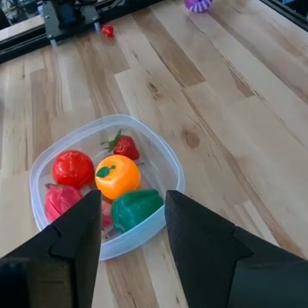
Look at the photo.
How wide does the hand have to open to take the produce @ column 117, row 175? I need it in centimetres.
I'd estimate 4.8 centimetres.

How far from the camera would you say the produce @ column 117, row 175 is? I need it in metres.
Somewhere near 0.293 metres.

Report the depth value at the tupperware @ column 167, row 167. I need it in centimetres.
Maybe 35.6 centimetres.

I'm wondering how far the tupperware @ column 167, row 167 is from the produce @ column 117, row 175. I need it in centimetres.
It comes to 9.1 centimetres.

